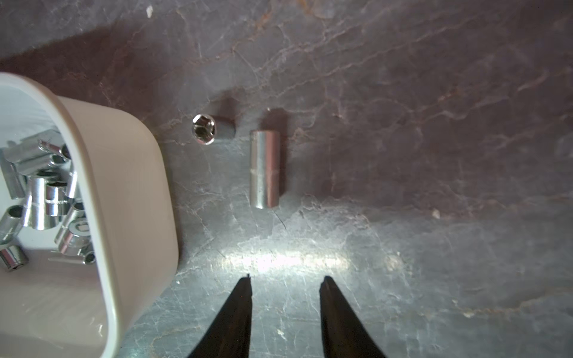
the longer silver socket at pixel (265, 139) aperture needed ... 1.9 cm
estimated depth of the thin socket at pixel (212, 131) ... 12.3 cm
